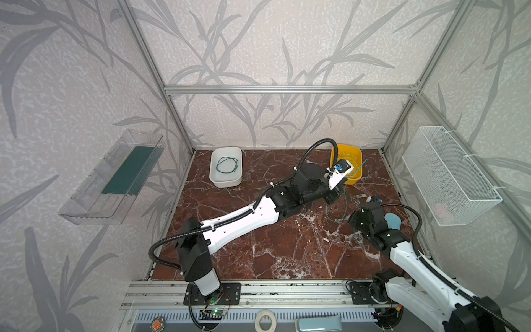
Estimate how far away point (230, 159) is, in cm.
117.2
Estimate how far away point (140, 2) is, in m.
0.724
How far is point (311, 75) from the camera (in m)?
0.940
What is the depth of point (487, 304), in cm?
40.8
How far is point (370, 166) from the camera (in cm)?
115.8
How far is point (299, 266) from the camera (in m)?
0.816
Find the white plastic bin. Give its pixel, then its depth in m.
(226, 165), 1.151 m
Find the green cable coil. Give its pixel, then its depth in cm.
(222, 159), 117.4 cm
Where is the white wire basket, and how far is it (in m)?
(460, 192), 0.621 m
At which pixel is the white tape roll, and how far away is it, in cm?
(265, 320), 70.6 cm
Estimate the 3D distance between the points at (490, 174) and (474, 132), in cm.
16.8
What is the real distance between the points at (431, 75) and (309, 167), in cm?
80.5
